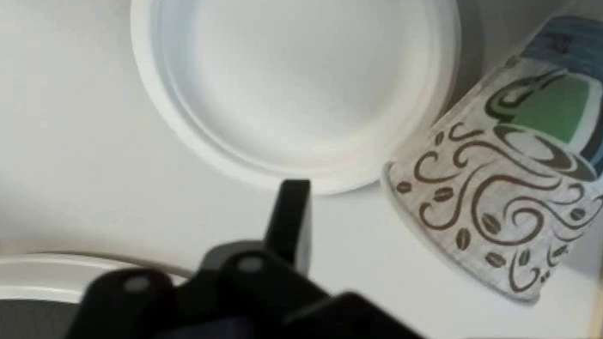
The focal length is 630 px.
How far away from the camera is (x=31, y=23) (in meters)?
0.326

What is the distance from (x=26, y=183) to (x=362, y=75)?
0.663 feet

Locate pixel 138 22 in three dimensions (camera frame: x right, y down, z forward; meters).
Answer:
(-0.076, -0.069, 0.301)

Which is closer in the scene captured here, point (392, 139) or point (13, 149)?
point (392, 139)

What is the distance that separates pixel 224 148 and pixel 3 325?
17.9cm

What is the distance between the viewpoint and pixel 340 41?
295mm

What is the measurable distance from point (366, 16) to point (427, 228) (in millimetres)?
106

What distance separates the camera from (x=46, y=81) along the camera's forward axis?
1.112 ft

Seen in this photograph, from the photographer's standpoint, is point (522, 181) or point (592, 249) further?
point (592, 249)

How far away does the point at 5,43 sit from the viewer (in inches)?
13.15

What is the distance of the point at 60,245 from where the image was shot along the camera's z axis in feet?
1.258

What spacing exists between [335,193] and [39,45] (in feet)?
0.551

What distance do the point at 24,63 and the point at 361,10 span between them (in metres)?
0.178

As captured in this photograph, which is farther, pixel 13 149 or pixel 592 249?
pixel 13 149

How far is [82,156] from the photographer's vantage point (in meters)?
0.354

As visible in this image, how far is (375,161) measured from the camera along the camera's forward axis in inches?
11.88

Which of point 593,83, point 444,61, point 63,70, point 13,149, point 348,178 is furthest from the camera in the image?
point 13,149

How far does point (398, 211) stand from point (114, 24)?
0.561ft

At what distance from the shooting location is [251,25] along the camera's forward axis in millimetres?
301

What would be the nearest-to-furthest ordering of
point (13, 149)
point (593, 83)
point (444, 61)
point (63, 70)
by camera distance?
point (593, 83) → point (444, 61) → point (63, 70) → point (13, 149)

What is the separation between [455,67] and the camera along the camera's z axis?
0.281 metres

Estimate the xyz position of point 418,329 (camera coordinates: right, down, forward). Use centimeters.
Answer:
(6.7, 9.0, 35.6)

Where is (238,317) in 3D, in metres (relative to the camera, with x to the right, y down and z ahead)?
(-0.011, 0.025, 0.112)
